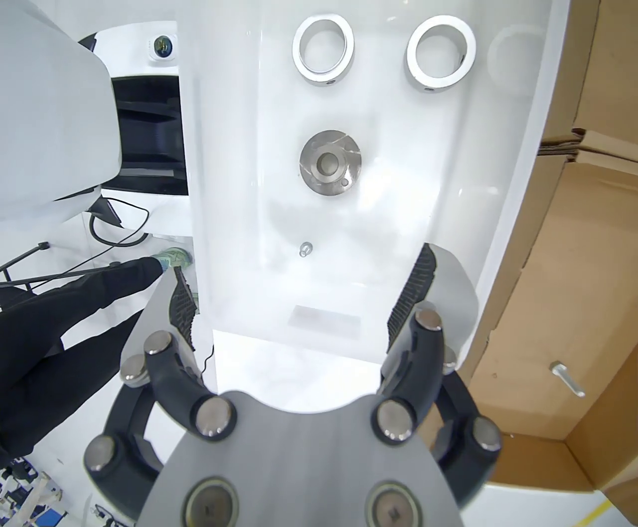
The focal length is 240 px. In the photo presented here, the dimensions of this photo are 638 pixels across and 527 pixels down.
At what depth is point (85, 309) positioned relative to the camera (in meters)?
0.83

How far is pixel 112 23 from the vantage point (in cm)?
80.2

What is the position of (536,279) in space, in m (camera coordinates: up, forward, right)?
(-0.019, 0.211, 0.218)

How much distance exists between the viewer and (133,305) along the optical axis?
53.60 inches

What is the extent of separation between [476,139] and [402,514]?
24.3 centimetres

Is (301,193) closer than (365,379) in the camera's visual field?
Yes

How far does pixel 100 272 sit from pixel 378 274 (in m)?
1.12

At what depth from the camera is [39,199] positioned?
0.20m

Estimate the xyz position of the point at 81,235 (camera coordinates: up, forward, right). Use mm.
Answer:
(132, 1285, -1242)

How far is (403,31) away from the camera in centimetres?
17.5

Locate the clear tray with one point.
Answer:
[238, 149]

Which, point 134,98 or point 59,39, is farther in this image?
point 134,98

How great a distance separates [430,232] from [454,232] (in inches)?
0.86

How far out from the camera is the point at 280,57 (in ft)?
0.66

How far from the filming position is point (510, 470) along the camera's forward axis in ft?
0.78

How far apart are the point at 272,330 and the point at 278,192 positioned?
0.14 meters

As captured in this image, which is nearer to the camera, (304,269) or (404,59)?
(404,59)

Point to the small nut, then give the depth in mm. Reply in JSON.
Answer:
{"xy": [304, 248], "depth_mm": 260}

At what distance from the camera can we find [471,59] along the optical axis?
16.2 centimetres
